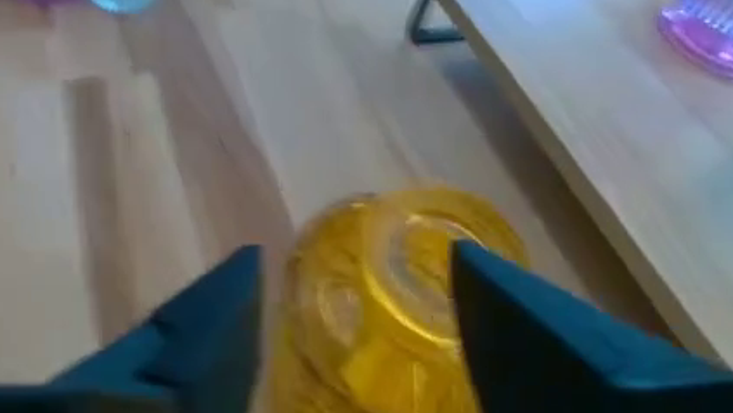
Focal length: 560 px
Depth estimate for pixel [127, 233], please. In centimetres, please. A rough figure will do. The depth is 23 centimetres.
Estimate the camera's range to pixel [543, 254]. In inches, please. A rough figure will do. 11 inches, roughly.
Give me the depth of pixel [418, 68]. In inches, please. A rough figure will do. 13 inches or so.
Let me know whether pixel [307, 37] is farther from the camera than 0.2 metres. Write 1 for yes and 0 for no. 1
